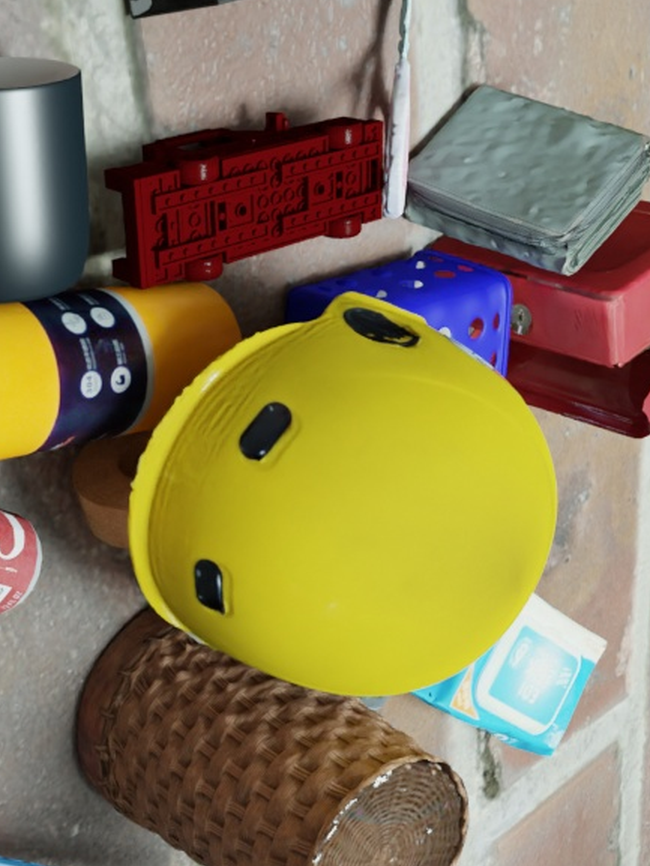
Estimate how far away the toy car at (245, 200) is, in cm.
73.3
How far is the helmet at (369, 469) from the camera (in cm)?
70.0
